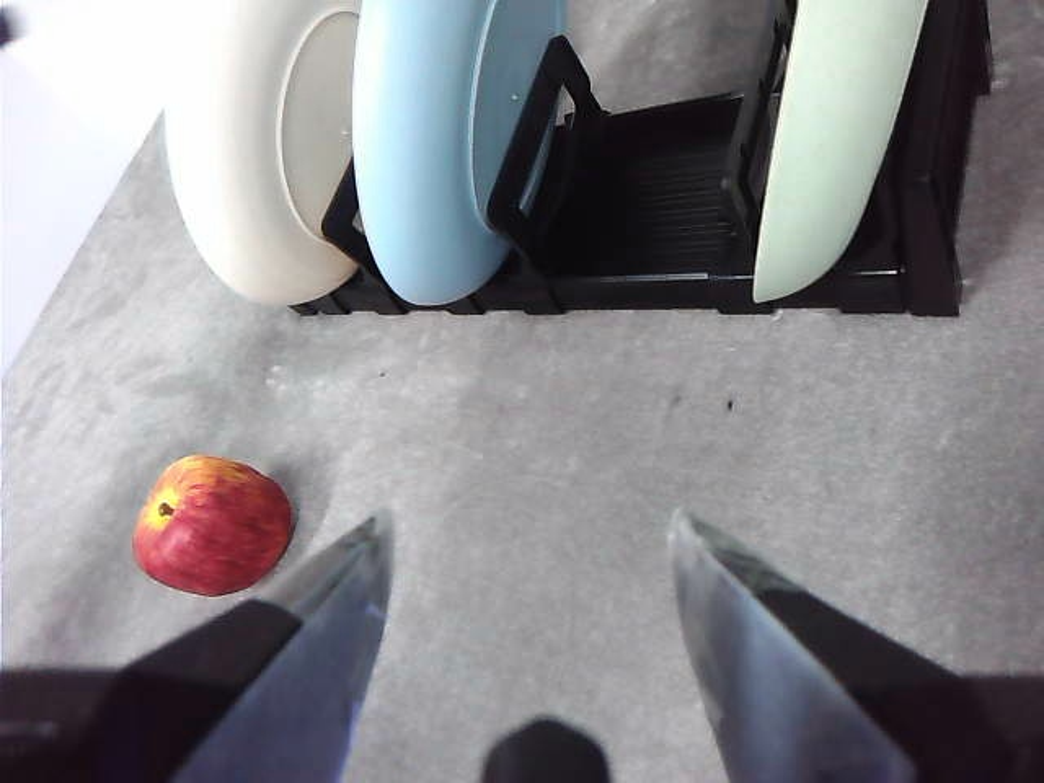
<question>Need depth of the apple at (209,522) from the camera. (Unit: cm)</question>
<answer>Roughly 36.9 centimetres</answer>
<question>Need depth of the rack at (653,214) from the camera. (Unit: cm)</question>
<answer>Roughly 37.0 centimetres</answer>
<question>the apple at (209,522) how wide
(Unit: cm)</question>
<answer>Roughly 7.4 centimetres</answer>
